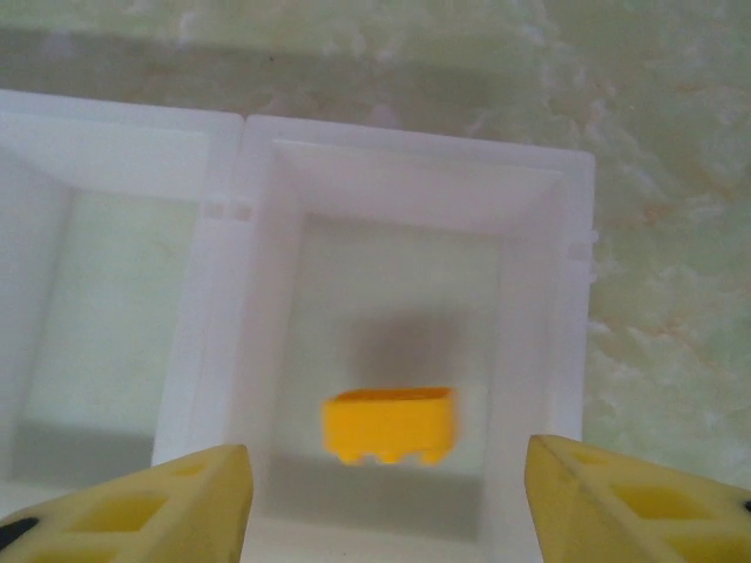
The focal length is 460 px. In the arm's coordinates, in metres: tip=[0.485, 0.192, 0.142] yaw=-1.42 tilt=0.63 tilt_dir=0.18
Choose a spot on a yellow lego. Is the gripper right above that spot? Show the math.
Yellow lego: at (390, 425)
Where the gripper would land: (390, 421)
Gap right in the image ≈ 0.000 m
Gap up in the image ≈ -0.001 m
Image right, in the arm's axes = (cos(yaw), sin(yaw)) = (cos(-1.42), sin(-1.42)) = (0.150, -0.989)
Image up, in the arm's axes = (-sin(yaw), cos(yaw)) = (0.989, 0.150)
Move = gap right × image right + gap up × image up = 0.000 × (0.150, -0.989) + (-0.001) × (0.989, 0.150) = (-0.001, 0.000) m
Goal = tip + move = (0.485, 0.192) + (-0.001, 0.000) = (0.484, 0.192) m
Length of the move = √((-0.001)² + 0.000²) = 0.001 m
Lined up (within 0.02 m)? 0.001 < 0.02, so yes
